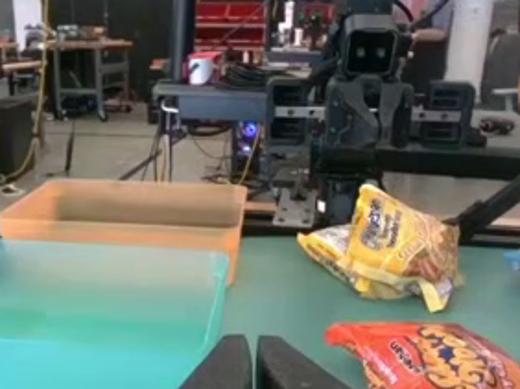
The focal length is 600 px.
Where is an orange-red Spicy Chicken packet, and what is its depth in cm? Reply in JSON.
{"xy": [434, 364], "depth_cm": 38.0}
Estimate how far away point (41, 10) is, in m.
5.11
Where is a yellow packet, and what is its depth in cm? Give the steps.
Location: (404, 244)
Edge pixels: (352, 224), (457, 274)
Span in pixels = sqrt((457 - 352)^2 + (274 - 224)^2) = 116 px
Actual span: about 11.1 cm
Depth = focal length * actual span / span in pixels = 600 * 11.1 / 116 = 57.4 cm
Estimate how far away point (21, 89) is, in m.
5.15
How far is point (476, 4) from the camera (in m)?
5.08
